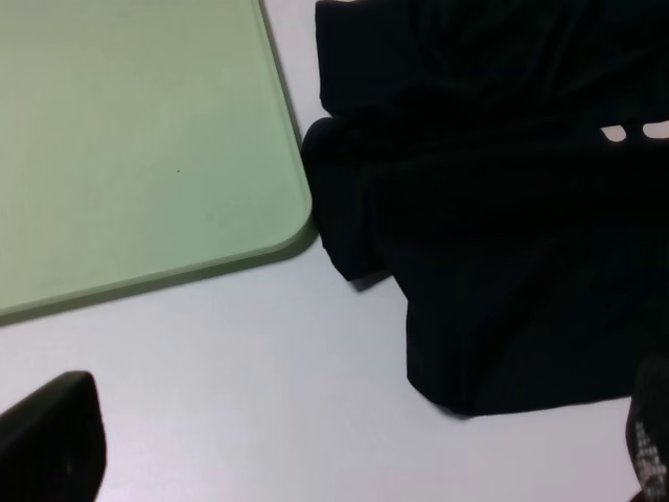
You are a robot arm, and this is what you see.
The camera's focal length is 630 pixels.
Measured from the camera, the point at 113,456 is 35.1 centimeters away.
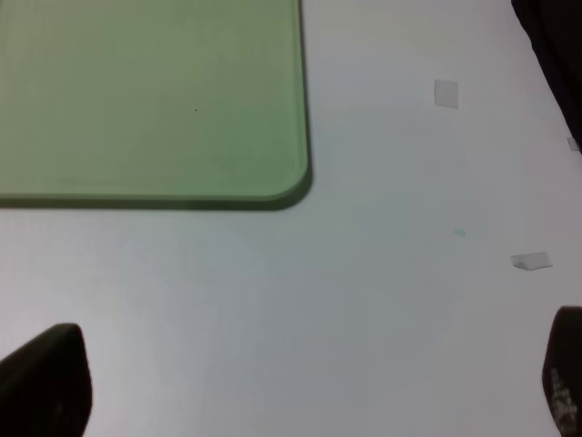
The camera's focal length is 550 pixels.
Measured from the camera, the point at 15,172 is 39.8 centimeters away.
